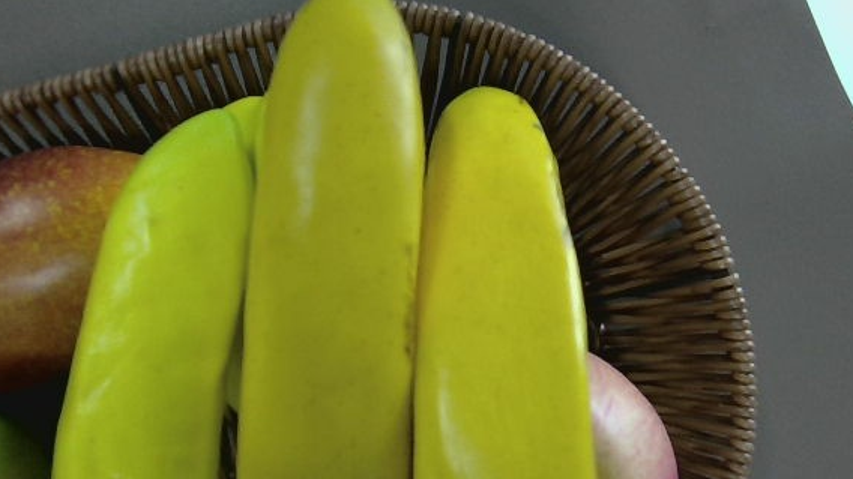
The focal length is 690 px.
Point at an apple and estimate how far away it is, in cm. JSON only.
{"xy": [36, 206], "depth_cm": 19.2}
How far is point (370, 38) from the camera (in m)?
0.147
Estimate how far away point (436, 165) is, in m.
0.156
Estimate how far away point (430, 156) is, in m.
0.161
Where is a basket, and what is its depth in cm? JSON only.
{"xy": [663, 293], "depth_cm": 22.4}
